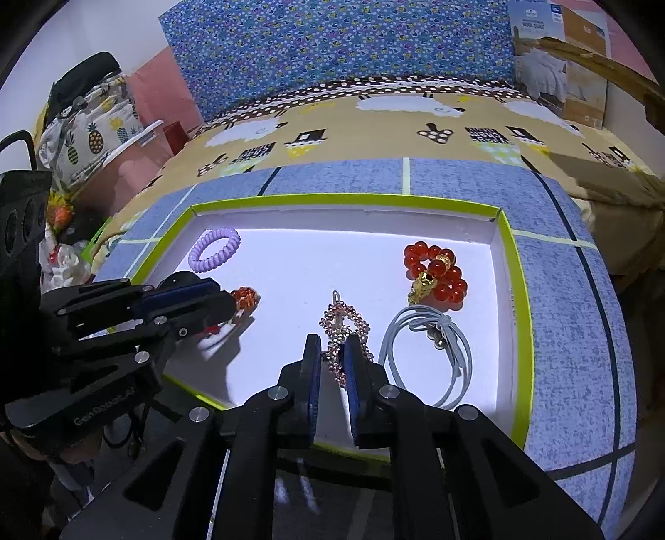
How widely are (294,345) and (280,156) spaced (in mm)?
472

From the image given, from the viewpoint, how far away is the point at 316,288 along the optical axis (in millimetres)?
168

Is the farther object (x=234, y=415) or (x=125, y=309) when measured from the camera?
(x=125, y=309)

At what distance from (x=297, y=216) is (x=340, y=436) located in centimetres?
16.1

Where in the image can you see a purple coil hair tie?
[215, 249]

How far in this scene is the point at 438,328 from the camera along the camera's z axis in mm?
124

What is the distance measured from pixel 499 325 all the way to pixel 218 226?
0.824 feet

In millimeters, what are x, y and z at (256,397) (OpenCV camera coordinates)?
(-24, 39, 74)

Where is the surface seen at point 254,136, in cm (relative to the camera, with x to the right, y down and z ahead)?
(-23.2, -43.2, 66.5)

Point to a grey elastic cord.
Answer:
(428, 353)

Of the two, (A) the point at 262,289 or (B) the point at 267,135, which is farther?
(B) the point at 267,135

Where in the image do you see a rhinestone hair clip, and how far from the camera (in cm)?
(347,320), 14.1 cm

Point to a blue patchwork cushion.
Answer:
(570, 291)

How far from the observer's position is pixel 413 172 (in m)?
0.230

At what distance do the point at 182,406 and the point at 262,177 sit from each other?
264mm

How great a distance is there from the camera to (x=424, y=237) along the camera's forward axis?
0.174m

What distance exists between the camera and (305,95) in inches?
36.26

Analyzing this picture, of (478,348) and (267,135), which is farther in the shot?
(267,135)

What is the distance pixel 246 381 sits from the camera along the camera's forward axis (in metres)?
0.136

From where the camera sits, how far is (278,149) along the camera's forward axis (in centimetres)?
53.0

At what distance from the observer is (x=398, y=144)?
0.438m
